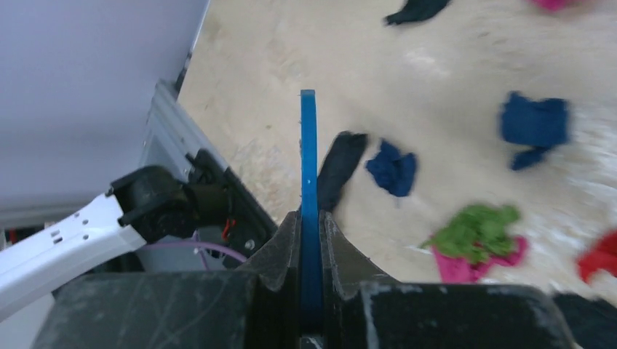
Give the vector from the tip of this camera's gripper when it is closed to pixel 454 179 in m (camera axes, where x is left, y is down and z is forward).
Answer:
(-0.128, -0.025, 0.135)

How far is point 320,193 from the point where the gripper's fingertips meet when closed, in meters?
0.216

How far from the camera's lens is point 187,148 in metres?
0.551

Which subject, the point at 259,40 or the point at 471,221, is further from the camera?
the point at 259,40

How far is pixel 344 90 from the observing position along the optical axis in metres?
0.351

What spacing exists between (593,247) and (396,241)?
153 mm

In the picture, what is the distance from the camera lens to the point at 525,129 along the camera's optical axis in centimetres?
23.2

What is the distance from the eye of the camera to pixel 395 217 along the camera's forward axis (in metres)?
0.320

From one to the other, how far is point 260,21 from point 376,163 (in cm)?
26.9

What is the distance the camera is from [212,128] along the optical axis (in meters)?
0.507

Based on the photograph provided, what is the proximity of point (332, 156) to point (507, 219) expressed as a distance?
0.178 metres

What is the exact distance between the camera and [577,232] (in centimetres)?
23.1

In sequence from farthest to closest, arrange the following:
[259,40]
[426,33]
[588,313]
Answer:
[259,40]
[426,33]
[588,313]

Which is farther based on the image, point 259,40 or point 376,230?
point 259,40

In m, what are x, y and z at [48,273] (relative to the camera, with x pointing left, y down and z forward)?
(0.281, 0.100, 0.329)

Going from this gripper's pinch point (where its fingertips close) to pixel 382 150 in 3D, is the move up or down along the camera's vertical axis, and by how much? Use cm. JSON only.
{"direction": "up", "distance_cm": 5.3}

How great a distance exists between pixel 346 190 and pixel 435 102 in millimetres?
130

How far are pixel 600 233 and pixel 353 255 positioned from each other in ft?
0.761

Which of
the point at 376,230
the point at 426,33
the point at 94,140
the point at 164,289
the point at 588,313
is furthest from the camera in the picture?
the point at 94,140

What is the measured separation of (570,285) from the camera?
0.235 metres

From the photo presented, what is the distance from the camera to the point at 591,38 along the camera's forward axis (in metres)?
0.221

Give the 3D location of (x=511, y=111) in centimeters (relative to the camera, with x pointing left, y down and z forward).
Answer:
(-15.1, -5.1, 23.9)

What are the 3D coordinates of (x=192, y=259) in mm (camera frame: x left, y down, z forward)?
(213, 141, 549)

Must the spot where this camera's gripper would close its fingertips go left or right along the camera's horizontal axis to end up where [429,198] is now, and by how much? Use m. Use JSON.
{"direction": "right", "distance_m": 0.111}

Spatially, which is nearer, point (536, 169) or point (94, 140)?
point (536, 169)

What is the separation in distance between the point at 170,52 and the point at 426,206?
0.527 m

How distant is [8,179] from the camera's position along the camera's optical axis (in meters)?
0.542
